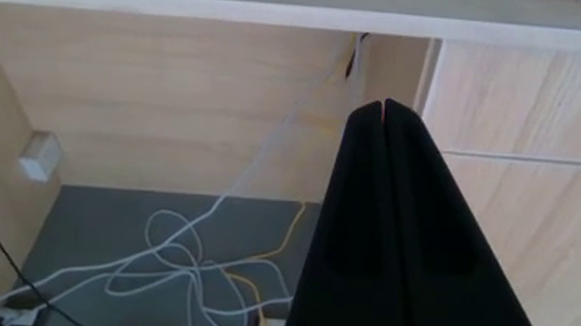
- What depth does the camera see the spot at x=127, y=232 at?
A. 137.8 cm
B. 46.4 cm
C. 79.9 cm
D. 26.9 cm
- A. 137.8 cm
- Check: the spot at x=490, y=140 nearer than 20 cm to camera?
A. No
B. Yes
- A. No
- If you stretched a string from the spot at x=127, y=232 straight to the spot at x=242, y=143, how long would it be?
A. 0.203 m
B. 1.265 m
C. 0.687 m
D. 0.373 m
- D. 0.373 m
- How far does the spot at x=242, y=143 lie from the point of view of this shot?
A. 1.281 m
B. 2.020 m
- A. 1.281 m
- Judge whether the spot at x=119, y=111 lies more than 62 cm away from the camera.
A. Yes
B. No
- A. Yes
